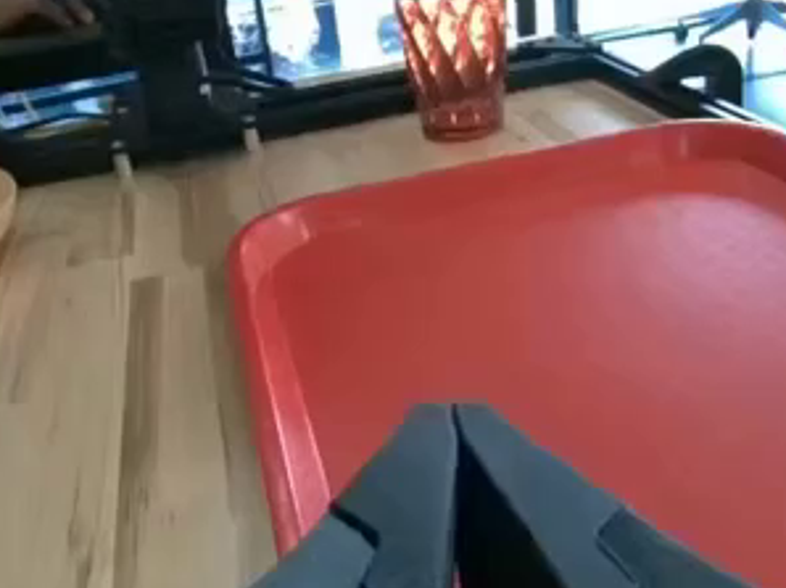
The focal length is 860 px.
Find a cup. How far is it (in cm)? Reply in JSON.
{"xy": [452, 22], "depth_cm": 64.1}
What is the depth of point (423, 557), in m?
0.066
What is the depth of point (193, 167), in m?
0.698
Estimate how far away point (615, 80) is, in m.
0.738
